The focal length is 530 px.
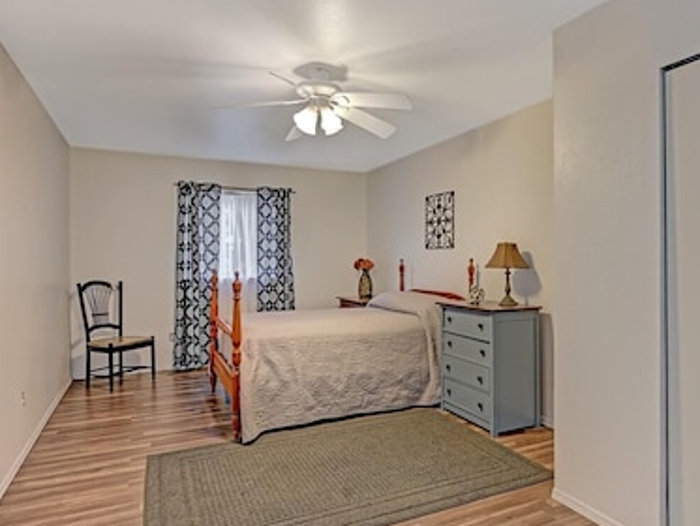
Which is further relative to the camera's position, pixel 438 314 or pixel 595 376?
pixel 438 314

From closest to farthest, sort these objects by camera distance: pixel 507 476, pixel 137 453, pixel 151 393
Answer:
pixel 507 476 < pixel 137 453 < pixel 151 393

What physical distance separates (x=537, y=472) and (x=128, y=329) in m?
4.70

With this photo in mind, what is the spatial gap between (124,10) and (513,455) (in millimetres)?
3098

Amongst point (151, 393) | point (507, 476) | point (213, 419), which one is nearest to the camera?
point (507, 476)

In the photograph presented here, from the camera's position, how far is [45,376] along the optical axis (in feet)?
14.2

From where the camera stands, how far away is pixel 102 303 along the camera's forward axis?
232 inches

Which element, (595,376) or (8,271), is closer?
(595,376)

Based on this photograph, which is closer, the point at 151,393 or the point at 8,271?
the point at 8,271

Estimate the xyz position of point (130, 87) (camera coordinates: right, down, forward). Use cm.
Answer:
(-140, -113, 387)

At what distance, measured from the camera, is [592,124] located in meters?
2.36

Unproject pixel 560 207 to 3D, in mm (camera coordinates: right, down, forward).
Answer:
(1055, -274, 2550)

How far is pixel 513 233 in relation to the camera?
4144mm

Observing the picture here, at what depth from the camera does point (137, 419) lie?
424 centimetres

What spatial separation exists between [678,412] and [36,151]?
14.2 feet

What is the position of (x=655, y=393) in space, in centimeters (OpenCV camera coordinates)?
(125, 53, 198)

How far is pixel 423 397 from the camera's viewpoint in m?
4.23

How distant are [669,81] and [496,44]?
41.7 inches

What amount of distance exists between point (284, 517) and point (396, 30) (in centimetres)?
243

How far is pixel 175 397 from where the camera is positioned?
4.90 meters

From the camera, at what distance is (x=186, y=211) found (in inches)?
241

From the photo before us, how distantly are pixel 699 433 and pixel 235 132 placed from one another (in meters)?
4.25

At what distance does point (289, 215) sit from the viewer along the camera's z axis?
6579 millimetres
